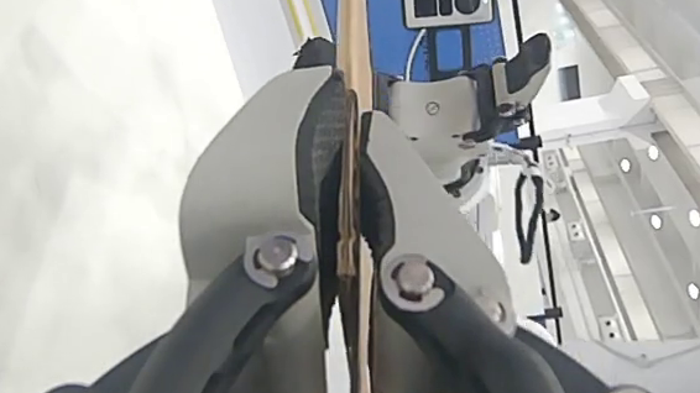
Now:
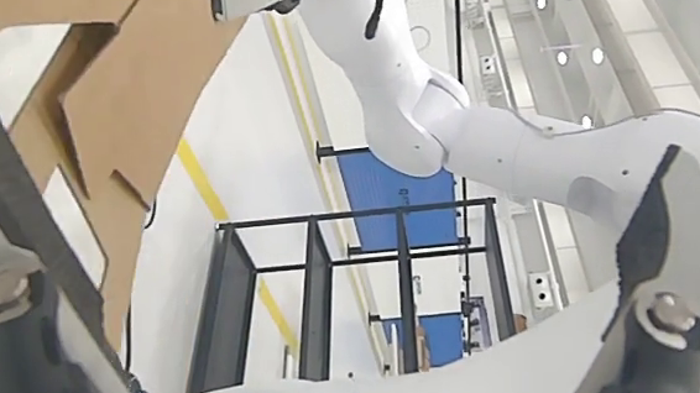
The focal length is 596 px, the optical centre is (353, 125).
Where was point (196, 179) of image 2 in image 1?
hidden
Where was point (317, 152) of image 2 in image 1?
hidden
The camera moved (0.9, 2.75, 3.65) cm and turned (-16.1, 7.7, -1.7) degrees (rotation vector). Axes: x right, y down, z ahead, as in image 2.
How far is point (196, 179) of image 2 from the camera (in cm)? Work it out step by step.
Same point in image 1: hidden, so can't triangulate
Depth ≈ 228.8 cm
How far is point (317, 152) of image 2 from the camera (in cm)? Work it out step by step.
Same point in image 1: hidden, so can't triangulate
Depth ≈ 423.8 cm
